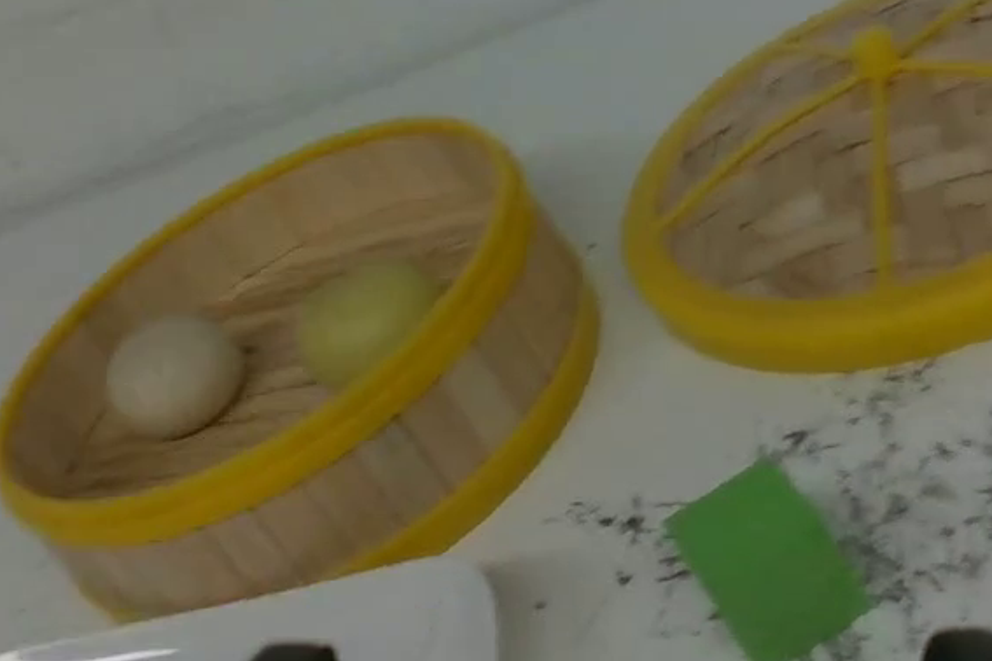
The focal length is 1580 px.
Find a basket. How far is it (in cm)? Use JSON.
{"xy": [328, 483], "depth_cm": 49.5}
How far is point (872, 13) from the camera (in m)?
0.606
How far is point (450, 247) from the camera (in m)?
0.618
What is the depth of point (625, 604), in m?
0.458
